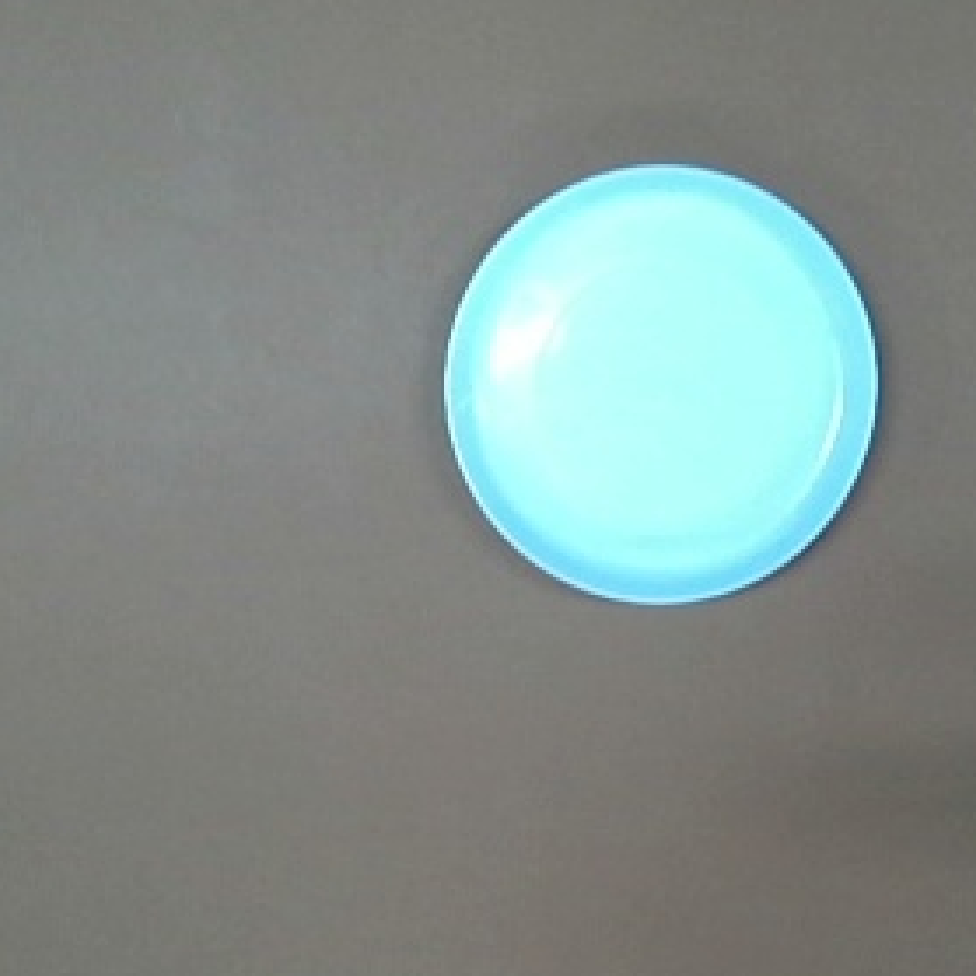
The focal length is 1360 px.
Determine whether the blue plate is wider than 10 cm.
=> yes
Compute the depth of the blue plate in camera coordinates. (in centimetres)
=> 59.1 cm
